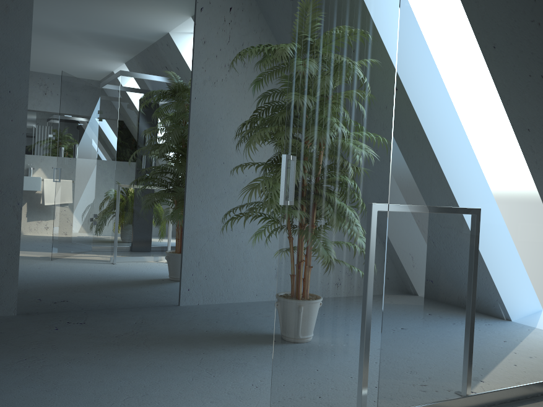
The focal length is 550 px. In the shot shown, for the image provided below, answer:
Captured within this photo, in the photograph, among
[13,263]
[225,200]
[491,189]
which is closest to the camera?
[491,189]

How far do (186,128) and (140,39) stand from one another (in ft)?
2.29

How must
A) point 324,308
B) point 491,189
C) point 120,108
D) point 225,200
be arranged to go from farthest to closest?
point 225,200
point 120,108
point 324,308
point 491,189

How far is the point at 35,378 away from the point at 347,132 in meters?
1.83

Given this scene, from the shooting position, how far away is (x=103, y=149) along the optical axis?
3.76m

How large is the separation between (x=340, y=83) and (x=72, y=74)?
261 centimetres

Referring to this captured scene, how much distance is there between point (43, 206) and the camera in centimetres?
360

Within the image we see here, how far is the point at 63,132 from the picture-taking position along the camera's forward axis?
11.9 feet

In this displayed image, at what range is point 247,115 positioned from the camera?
4265 mm

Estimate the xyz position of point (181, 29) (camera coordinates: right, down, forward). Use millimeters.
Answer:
(-657, -1271, 3989)

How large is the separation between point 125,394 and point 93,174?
6.03 feet

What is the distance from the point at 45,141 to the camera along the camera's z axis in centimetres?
358

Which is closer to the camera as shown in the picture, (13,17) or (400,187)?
(400,187)

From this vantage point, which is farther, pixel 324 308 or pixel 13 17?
pixel 13 17

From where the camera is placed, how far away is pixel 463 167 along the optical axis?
143 cm

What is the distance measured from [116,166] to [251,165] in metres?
1.16

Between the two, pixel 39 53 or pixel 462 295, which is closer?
pixel 462 295

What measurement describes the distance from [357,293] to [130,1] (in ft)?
10.0

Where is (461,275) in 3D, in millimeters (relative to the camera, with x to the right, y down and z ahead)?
(496, 188, 1437)

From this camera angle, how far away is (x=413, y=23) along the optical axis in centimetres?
149

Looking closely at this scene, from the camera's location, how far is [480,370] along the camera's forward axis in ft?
4.65

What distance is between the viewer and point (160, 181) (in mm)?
3967

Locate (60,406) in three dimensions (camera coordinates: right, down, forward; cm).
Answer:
(-83, 79, 217)
